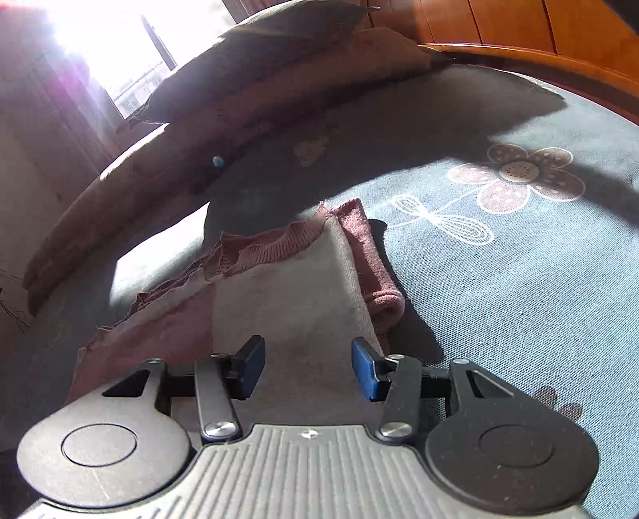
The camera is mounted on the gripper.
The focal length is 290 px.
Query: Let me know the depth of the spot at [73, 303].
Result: The camera is 63.5cm from the spot at [73, 303].
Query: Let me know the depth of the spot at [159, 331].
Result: The camera is 30.2cm from the spot at [159, 331].
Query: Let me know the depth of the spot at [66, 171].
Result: The camera is 189.8cm from the spot at [66, 171].
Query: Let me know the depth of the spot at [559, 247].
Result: The camera is 17.0cm from the spot at [559, 247].
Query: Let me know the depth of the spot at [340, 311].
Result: The camera is 20.7cm from the spot at [340, 311].
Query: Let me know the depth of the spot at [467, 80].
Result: The camera is 47.8cm from the spot at [467, 80].
